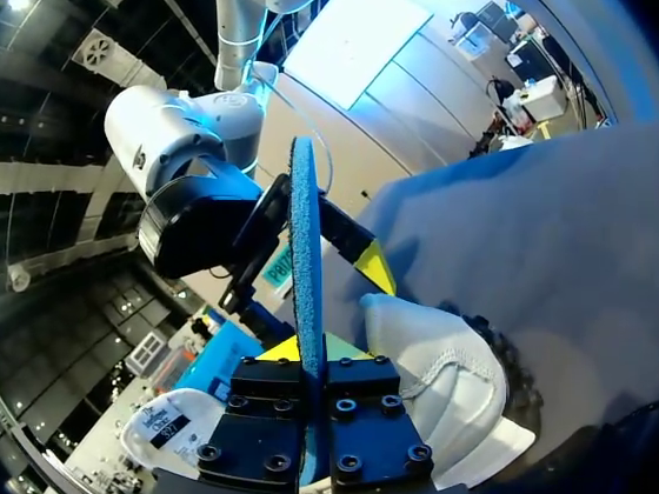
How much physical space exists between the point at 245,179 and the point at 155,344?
334.2 centimetres

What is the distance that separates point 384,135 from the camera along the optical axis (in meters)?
1.96

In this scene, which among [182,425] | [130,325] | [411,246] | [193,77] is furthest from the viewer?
[130,325]

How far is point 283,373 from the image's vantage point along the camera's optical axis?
74mm

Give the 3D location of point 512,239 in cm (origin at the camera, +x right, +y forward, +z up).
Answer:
(18.2, 19.8, 0.6)

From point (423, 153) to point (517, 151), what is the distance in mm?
1959

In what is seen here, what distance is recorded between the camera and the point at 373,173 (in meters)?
2.03

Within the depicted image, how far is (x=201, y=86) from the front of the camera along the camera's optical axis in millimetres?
4293

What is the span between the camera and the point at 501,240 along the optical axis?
21.2cm

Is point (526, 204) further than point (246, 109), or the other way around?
point (246, 109)

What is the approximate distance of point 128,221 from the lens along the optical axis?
514.3 cm

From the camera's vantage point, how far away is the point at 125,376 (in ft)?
12.24

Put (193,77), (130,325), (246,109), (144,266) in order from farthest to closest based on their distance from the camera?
(144,266)
(130,325)
(193,77)
(246,109)

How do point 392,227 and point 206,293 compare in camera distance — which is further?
point 206,293

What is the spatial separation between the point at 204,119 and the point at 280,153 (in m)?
1.90

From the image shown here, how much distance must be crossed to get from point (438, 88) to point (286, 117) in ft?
4.83

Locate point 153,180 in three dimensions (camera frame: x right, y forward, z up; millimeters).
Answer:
(-150, 168, 56)

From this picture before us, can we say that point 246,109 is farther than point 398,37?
No

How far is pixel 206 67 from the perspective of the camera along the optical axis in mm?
3952

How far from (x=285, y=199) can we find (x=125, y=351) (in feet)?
22.12

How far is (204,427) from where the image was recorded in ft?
0.39

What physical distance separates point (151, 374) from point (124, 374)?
3359 millimetres

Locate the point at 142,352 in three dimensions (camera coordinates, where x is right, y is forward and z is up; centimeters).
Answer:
(-226.9, 222.6, -133.5)
